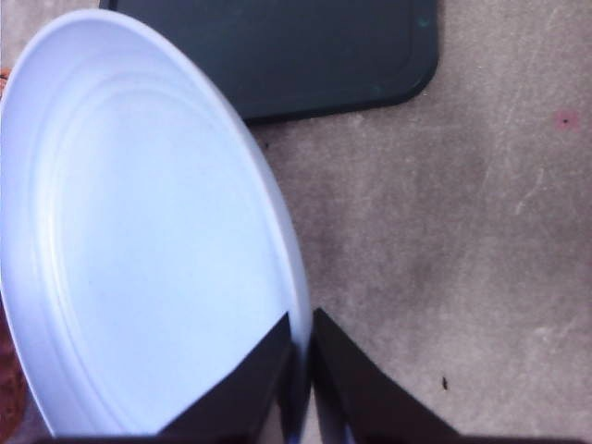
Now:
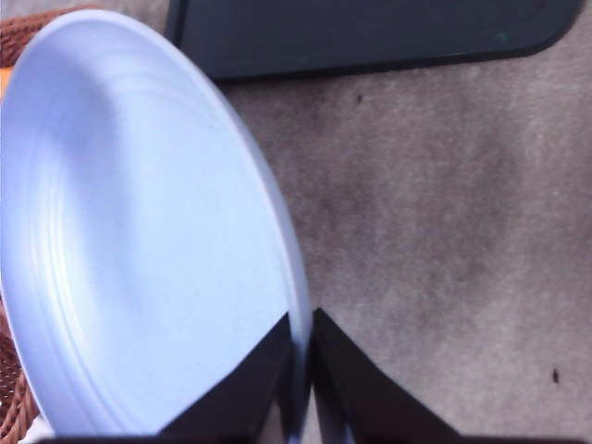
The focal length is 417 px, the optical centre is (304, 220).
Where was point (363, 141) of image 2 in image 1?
hidden
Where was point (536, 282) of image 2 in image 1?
[422, 299]
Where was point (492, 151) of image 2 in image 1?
[378, 186]
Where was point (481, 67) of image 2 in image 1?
[364, 114]
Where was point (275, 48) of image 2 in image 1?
hidden
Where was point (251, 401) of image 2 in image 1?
on the gripper
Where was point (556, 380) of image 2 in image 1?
[445, 387]
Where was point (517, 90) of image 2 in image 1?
[393, 133]
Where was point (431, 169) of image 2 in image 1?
[330, 205]
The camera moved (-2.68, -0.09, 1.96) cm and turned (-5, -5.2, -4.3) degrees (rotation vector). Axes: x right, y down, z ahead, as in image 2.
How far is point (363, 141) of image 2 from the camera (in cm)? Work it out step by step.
Match in image 1: hidden, so can't triangulate
Depth by eye ≈ 23.1 cm
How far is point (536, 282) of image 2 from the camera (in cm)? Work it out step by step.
Match in image 1: (422, 299)
Lens distortion: small
Corrected for the turn = (422, 299) rotated by (5, 5.2, 4.3) degrees = (457, 274)
Disparity in x = 457 − 536 = -79 px
Pixels from centre = 457 − 304 = 153 px
Depth = (focal length × move right − pixels from centre × move ahead) / disparity = (417 × (-2.68) − 153 × 1.96) / (-79) = (-1117.56 − 299.88) / (-79) = -1417.44 / (-79) = 17.9 cm
